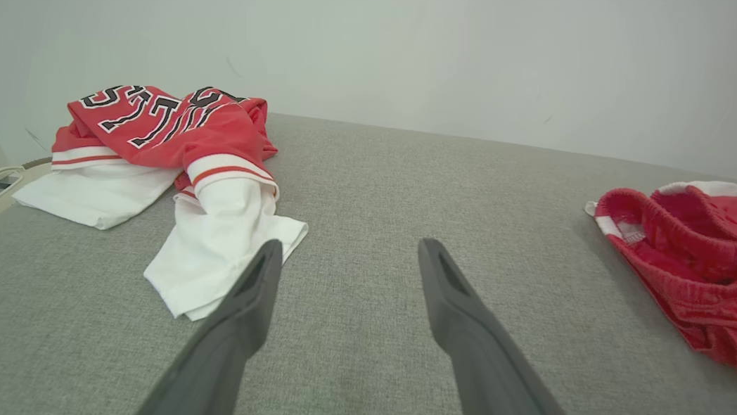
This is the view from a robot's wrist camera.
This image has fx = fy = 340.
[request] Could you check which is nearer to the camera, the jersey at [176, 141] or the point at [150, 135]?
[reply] the jersey at [176, 141]
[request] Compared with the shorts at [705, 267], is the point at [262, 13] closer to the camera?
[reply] no
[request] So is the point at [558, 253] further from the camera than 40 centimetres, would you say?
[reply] no
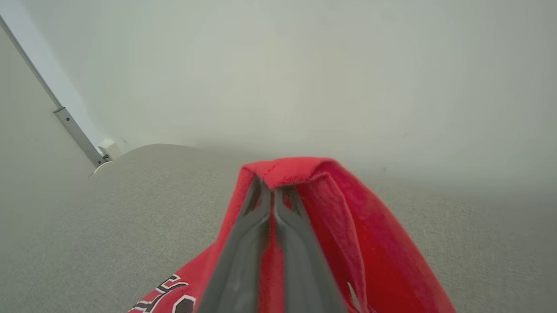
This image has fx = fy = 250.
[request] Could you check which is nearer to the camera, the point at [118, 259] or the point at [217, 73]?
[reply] the point at [118, 259]
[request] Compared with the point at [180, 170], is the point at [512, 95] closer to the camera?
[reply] yes
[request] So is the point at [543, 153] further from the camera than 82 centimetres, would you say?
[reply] no
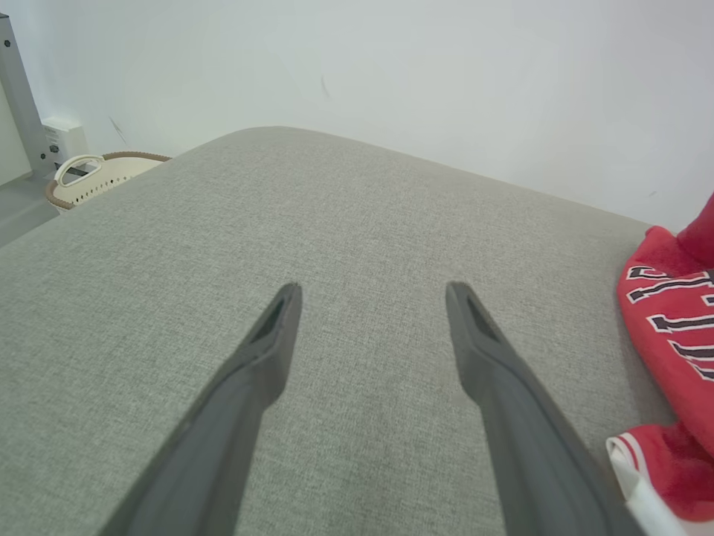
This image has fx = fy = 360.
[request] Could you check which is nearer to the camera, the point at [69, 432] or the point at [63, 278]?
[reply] the point at [69, 432]
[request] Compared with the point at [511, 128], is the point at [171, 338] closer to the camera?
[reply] yes
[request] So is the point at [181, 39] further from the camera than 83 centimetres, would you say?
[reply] no
